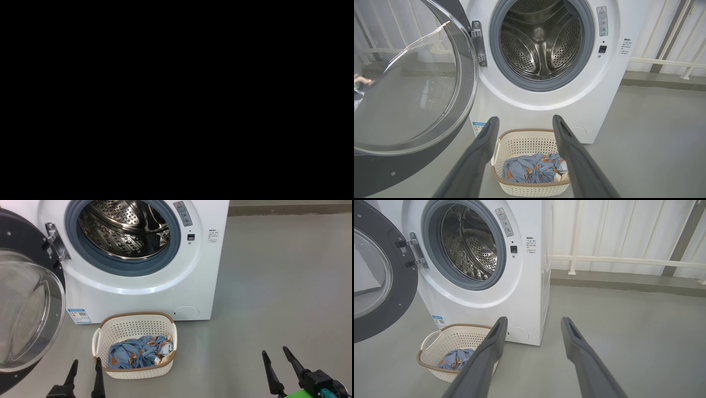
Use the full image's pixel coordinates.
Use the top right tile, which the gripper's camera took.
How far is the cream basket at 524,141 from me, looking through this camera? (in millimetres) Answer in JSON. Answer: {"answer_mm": 583}
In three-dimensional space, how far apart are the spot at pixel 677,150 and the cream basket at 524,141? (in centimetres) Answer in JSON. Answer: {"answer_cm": 75.3}
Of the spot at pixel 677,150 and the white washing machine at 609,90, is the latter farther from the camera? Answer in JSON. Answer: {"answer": false}
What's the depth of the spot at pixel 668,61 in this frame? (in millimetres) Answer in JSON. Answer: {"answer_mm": 1216}
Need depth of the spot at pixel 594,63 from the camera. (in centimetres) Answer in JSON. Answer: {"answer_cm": 44.8}
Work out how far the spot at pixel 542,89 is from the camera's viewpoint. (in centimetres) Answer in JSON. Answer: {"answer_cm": 51.3}
